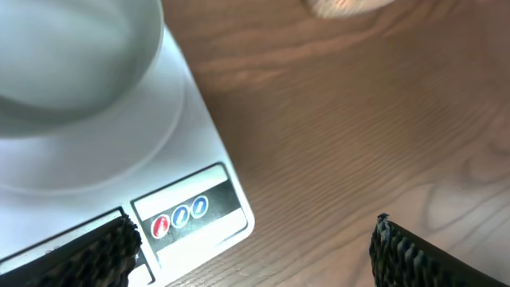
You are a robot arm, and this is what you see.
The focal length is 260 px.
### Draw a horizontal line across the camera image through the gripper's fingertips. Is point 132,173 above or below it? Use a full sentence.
Point 132,173 appears above the gripper's fingertips in the camera image.

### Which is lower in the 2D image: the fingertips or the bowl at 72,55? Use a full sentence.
In the 2D image, the fingertips appear lower than the bowl at 72,55.

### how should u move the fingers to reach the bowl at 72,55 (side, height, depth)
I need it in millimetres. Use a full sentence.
To touch the bowl at 72,55, the robot must shift its gripper 112 millimetres to the left, 52 millimetres up and 92 millimetres forward.

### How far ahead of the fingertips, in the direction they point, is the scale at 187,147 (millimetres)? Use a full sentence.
The remaining forward travel before the fingers are even with the scale at 187,147 is 94 millimetres.

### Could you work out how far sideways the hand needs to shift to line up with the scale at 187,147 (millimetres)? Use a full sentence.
Measured left/right from the fingertips, the scale at 187,147 sits 49 millimetres to the left.

